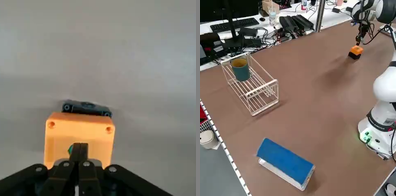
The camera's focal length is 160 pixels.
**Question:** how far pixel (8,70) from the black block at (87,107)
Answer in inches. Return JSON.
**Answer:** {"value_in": 5.3}

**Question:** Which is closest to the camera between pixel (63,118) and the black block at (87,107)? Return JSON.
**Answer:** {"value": "pixel (63,118)"}

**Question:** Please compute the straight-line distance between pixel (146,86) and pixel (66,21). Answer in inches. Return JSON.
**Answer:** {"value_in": 6.2}

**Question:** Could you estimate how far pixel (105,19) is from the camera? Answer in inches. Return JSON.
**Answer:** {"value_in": 9.3}

